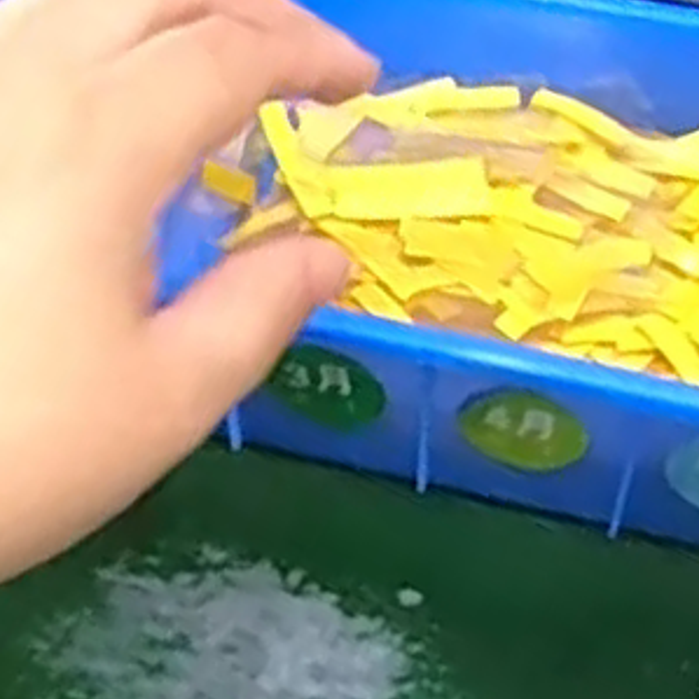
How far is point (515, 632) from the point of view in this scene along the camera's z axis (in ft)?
1.058

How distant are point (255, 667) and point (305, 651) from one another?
0.011m

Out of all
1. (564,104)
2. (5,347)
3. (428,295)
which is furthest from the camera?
(564,104)

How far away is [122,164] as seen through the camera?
211 mm

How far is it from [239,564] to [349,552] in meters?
0.026

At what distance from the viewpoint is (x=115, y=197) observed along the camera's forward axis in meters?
0.210

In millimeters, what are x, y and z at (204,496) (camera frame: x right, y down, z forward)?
(-36, 36, 349)

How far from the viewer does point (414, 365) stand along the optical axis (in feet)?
1.002

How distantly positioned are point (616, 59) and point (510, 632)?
0.158 m

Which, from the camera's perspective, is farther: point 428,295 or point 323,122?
point 323,122

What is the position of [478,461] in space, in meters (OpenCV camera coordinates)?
(0.031, 0.027, 0.331)

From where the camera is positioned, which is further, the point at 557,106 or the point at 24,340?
the point at 557,106

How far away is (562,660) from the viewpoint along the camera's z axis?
317 mm

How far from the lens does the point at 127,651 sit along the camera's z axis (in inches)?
12.49

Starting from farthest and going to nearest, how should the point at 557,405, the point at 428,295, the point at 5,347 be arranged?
the point at 428,295 → the point at 557,405 → the point at 5,347

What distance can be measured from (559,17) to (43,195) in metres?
0.204

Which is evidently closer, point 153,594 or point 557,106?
point 153,594

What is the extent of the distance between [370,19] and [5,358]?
0.700 feet

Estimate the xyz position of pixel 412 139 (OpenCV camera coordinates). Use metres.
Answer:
(0.017, -0.058, 0.380)

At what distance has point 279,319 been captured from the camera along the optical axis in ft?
0.792

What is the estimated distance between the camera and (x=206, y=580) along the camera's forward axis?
32.8 cm

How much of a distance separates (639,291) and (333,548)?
9.8 cm

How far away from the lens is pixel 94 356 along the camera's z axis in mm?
209
